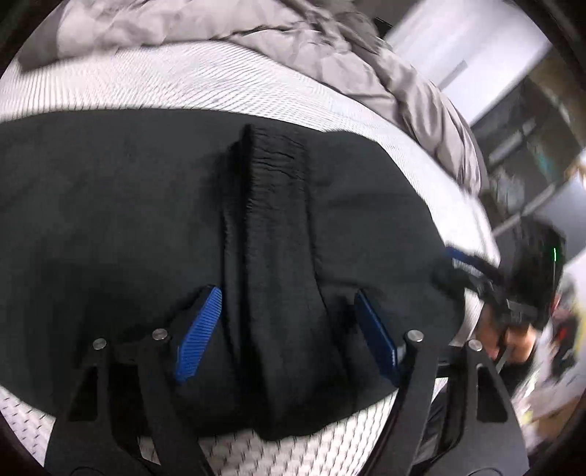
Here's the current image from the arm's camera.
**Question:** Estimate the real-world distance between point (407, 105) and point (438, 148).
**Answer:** 8.2 inches

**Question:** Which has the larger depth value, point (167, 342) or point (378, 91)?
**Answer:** point (378, 91)

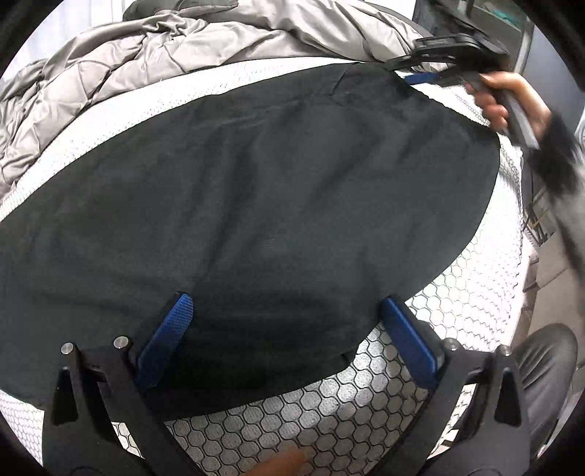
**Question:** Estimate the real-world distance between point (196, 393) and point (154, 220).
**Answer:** 4.7 inches

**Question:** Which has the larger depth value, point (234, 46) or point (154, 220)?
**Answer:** point (234, 46)

